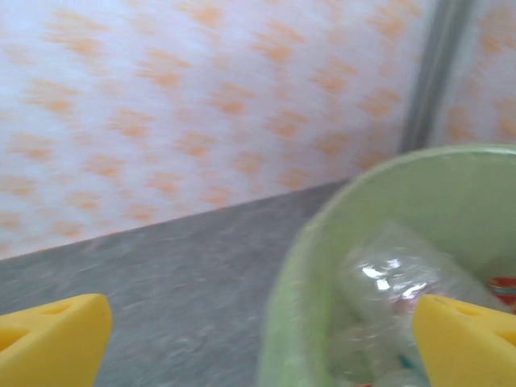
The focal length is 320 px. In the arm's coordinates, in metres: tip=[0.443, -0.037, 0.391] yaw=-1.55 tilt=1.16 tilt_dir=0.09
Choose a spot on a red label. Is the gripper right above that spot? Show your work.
Red label: pixel (504, 286)
Going straight down, the gripper lands at: (292, 371)
Offset right in the picture ≈ 0.199 m
Offset up in the picture ≈ 0.091 m
Picture right, in the arm's axes = (cos(yaw), sin(yaw)) = (cos(-1.55), sin(-1.55)) = (0.021, -1.000)
Picture up, in the arm's axes = (-sin(yaw), cos(yaw)) = (1.000, 0.021)
Move = offset right × picture right + offset up × picture up = 0.199 × (0.021, -1.000) + 0.091 × (1.000, 0.021) = (0.095, -0.197) m
Target = tip + move = (0.443, -0.037) + (0.095, -0.197) = (0.538, -0.234) m
Distance to move = √(0.095² + (-0.197)²) = 0.219 m
Lined up (within 0.02 m)? 0.219 ≥ 0.02, so no
